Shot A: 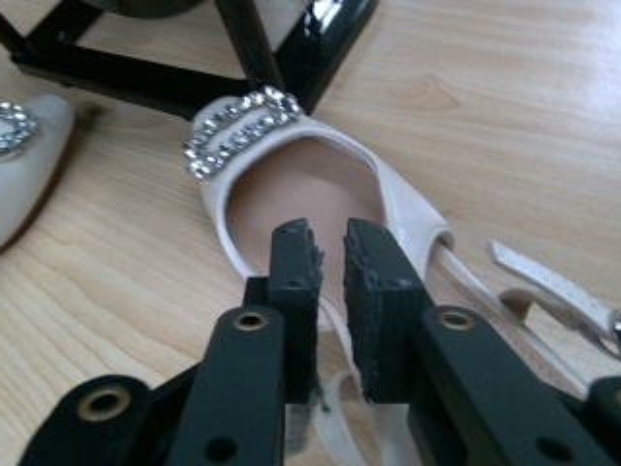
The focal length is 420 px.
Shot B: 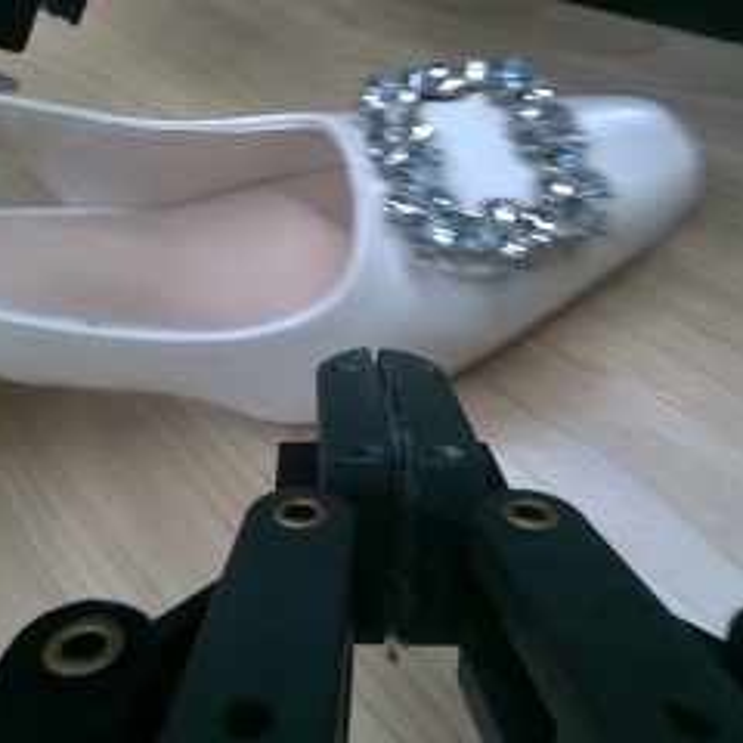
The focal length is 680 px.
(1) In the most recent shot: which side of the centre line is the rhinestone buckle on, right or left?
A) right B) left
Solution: A
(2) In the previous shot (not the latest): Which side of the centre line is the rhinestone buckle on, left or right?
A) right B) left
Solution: B
